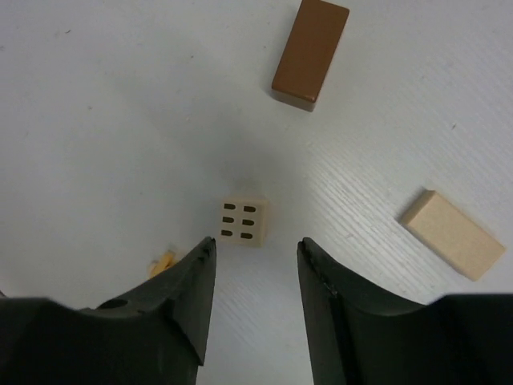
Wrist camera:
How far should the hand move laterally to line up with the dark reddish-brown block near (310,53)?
Right: 33 mm
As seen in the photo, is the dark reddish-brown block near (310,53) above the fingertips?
Yes
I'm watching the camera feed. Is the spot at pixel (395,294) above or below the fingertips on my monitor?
Below
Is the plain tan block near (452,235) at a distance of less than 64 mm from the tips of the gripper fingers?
No
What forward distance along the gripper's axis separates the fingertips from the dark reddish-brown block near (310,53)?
About 107 mm
